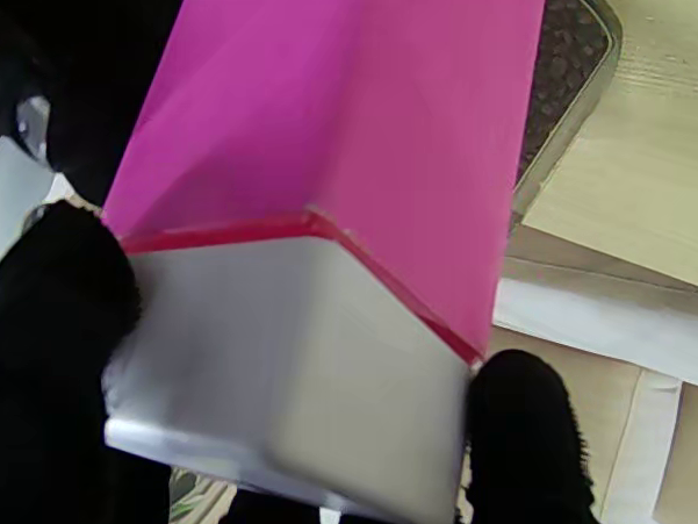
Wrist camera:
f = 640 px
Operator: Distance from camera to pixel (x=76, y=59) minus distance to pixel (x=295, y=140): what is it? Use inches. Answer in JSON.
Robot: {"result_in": 2.4}
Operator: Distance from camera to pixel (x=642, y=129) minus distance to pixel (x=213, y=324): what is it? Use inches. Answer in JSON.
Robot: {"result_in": 12.9}
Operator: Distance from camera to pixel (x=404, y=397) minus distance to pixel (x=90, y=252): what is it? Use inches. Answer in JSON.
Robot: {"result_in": 0.9}
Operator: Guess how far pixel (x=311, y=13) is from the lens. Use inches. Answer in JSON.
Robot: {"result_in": 4.6}
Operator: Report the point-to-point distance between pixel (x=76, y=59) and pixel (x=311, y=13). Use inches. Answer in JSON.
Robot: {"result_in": 3.2}
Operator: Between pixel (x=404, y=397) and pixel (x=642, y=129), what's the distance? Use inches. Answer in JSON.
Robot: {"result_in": 14.6}
